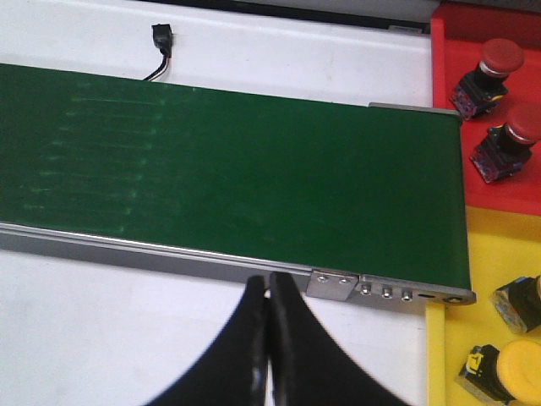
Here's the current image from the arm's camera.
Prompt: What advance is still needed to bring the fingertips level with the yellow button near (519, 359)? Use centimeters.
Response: 11.0 cm.

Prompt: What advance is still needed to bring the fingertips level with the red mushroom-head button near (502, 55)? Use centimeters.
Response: 29.3 cm.

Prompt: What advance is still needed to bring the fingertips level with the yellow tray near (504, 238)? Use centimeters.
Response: 23.9 cm.

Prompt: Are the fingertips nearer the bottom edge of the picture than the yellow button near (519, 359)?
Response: No.

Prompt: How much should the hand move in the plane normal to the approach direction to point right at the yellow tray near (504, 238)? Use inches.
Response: 8.1 in to the right, 3.9 in down.

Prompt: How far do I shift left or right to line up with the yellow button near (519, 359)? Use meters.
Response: 0.151 m to the right.

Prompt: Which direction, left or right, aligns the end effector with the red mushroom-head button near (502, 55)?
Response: Right.

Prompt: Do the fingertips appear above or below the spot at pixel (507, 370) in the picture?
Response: Above.

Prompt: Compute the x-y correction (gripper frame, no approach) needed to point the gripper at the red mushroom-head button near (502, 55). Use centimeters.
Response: 20.2 cm to the right, 5.5 cm up.

